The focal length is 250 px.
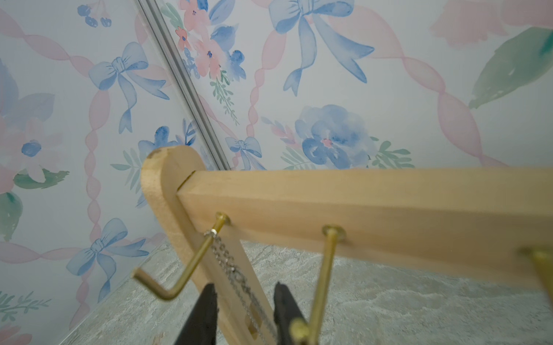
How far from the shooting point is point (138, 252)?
649 mm

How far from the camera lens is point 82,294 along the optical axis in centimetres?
56.0

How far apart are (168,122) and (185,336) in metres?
0.66

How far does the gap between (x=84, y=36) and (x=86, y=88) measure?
0.10m

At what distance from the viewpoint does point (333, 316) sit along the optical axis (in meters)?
0.40

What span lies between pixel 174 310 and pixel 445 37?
58.0cm

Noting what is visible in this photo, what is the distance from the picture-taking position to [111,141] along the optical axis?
54.2 centimetres

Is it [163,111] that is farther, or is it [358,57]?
[163,111]

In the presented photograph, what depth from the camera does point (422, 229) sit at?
2.57 inches

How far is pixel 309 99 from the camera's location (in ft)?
1.50

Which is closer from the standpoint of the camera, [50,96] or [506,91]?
[506,91]

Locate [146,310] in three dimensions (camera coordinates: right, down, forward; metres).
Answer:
(-0.264, 0.258, 0.488)

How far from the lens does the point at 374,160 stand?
45.7 centimetres

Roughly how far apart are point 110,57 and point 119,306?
51.1cm

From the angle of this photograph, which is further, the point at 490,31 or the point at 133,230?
the point at 133,230

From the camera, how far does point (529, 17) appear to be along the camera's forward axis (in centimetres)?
25.7

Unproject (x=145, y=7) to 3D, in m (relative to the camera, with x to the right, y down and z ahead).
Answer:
(-0.308, -0.363, 0.528)

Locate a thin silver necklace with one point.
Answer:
(229, 262)
